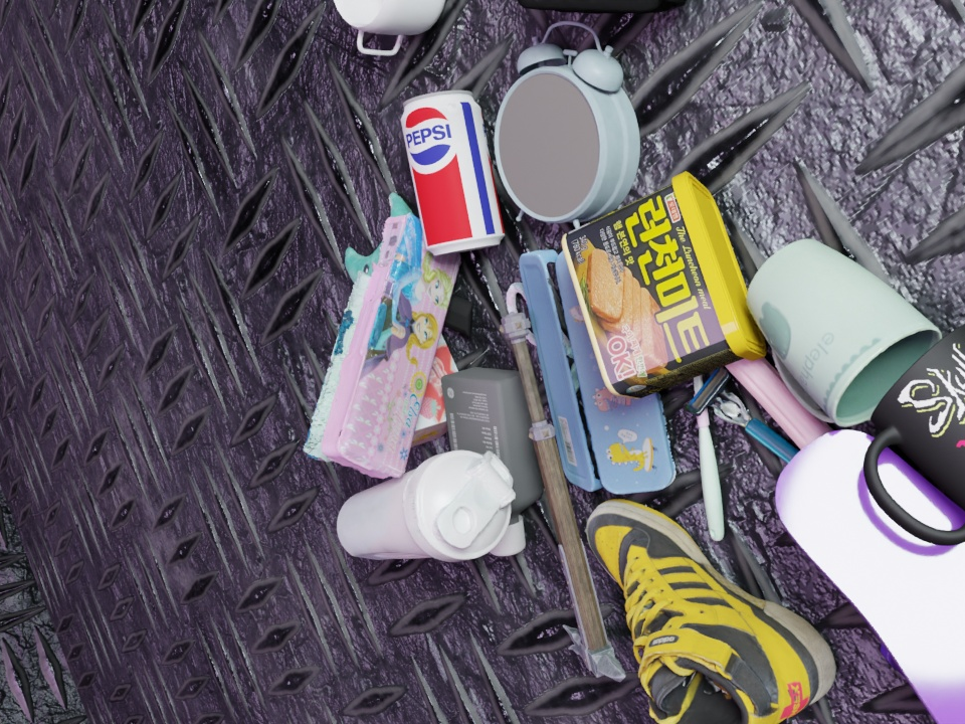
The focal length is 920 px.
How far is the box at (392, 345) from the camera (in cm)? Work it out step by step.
Opposite edges: (419, 220), (352, 468)
Physical span parallel to the image plane ≈ 23.1 cm
Apparent span = √((419 - 352)² + (468 - 220)²) = 257 px
Depth = focal length · physical span / apparent span = 920 · 23.1 / 257 = 82.7 cm
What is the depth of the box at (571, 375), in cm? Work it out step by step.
Opposite edges: (563, 256), (615, 494)
Physical span parallel to the image plane ≈ 19.9 cm
Apparent span = √((615 - 563)² + (494 - 256)²) = 244 px
Depth = focal length · physical span / apparent span = 920 · 19.9 / 244 = 75.0 cm
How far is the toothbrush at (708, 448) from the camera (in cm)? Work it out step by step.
Opposite edges: (698, 375), (717, 541)
Physical span parallel to the image plane ≈ 12.9 cm
Apparent span = √((717 - 698)² + (541 - 375)²) = 167 px
Depth = focal length · physical span / apparent span = 920 · 12.9 / 167 = 71.1 cm
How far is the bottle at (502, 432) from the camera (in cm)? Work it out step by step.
Opposite edges: (474, 367), (509, 555)
Physical span parallel to the image plane ≈ 18.0 cm
Apparent span = √((509 - 474)² + (555 - 367)²) = 191 px
Depth = focal length · physical span / apparent span = 920 · 18.0 / 191 = 86.7 cm
